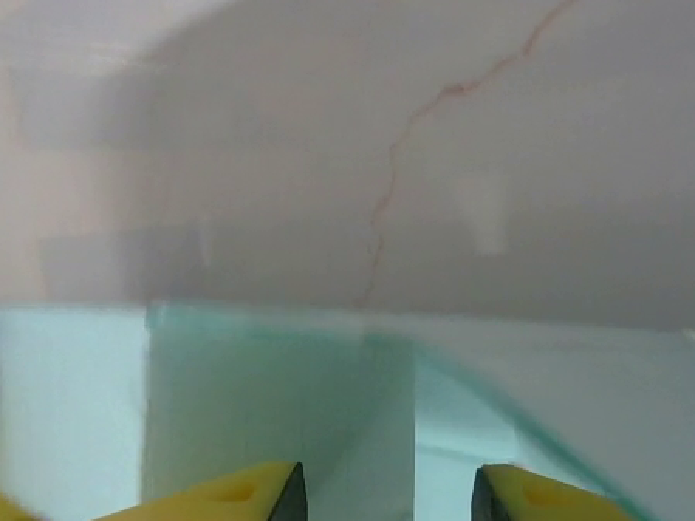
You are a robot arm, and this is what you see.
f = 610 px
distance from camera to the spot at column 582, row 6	5.3 in
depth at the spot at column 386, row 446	4.5 in
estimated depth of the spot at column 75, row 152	13.2 in
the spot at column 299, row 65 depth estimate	7.9 in
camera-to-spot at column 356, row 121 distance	7.4 in
